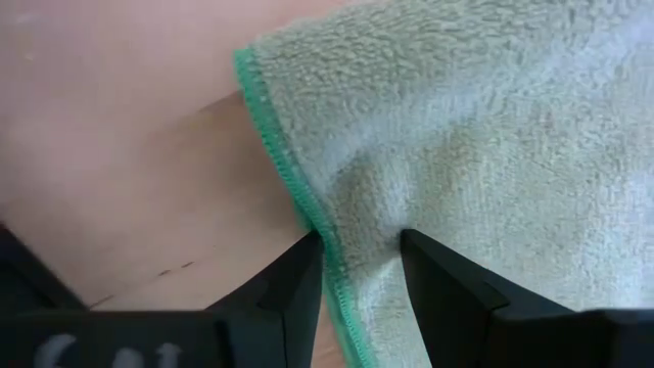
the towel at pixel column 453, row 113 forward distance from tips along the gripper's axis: 0.006 m
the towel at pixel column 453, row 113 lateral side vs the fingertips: right
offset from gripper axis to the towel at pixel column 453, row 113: right 0.027 m; up 0.042 m
